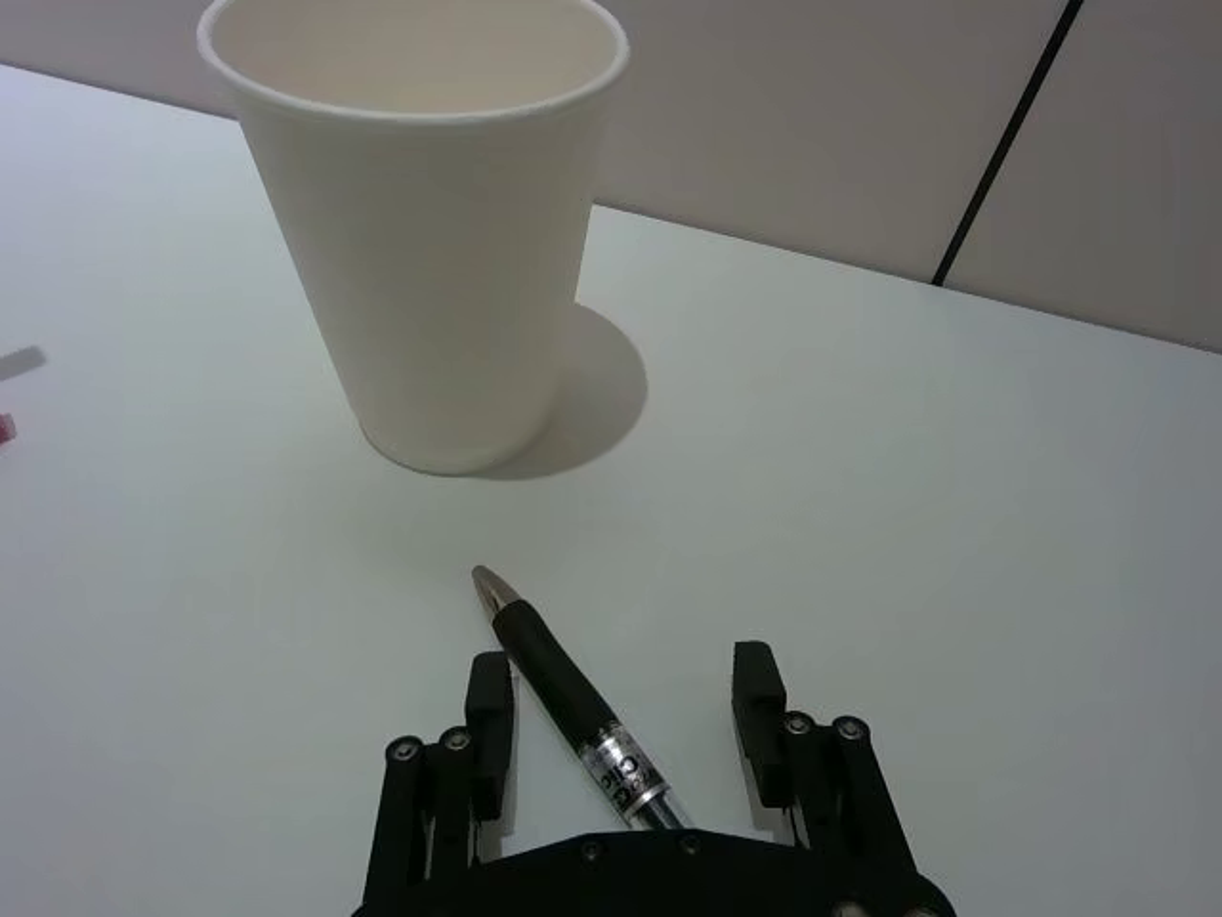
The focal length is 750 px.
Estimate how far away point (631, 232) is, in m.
0.327
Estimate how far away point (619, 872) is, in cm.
10.6
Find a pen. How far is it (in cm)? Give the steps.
Position in the image: (617, 763)
Edges: (552, 719), (594, 688)
Apparent size = √((594 - 552)² + (719 - 688)²) = 52 px
Physical size ≈ 1.2 cm
Distance from the camera = focal length · physical size / apparent size = 750 · 1.2 / 52 = 17.3 cm
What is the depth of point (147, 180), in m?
0.319
